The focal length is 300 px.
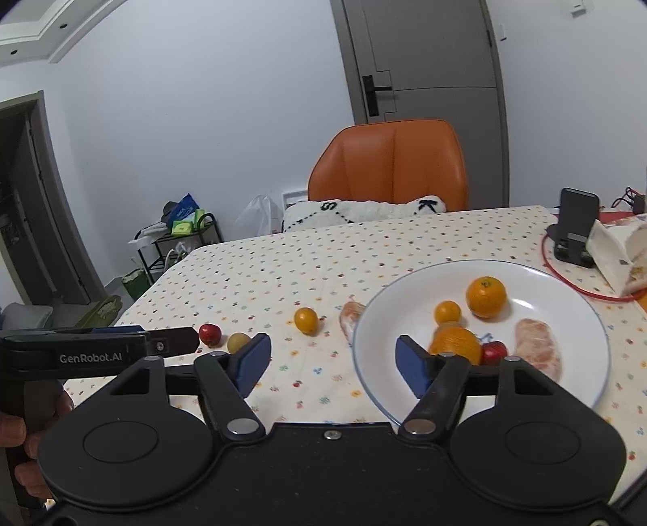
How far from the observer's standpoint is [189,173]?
5.860 feet

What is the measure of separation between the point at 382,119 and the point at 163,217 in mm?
1576

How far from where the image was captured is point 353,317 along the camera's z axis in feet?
0.90

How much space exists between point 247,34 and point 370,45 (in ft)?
2.35

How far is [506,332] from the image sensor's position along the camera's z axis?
230 millimetres

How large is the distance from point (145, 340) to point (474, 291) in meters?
0.26

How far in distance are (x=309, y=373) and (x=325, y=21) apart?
1764 mm

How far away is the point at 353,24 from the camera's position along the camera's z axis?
1.25 m

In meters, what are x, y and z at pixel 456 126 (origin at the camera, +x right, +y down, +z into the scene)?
(0.694, -0.790, 1.466)

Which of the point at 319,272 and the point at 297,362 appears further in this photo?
the point at 319,272

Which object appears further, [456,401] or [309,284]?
[309,284]

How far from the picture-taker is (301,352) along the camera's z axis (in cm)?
27.5

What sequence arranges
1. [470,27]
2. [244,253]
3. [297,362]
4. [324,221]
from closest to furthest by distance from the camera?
[297,362] < [244,253] < [324,221] < [470,27]

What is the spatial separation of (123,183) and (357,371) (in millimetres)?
2428

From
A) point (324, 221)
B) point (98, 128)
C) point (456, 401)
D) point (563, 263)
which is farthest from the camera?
point (98, 128)

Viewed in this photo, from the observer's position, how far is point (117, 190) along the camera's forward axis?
1887 millimetres

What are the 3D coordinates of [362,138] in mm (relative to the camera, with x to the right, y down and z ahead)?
(88, -377, 832)

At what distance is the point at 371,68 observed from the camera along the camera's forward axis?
53.89 inches

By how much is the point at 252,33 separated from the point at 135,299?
6.444ft

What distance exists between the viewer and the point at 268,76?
4.756 ft

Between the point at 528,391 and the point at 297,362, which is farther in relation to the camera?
the point at 297,362

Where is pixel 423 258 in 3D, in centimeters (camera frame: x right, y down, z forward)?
(11.7, -1.1, 37.9)

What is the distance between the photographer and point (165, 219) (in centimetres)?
179.4
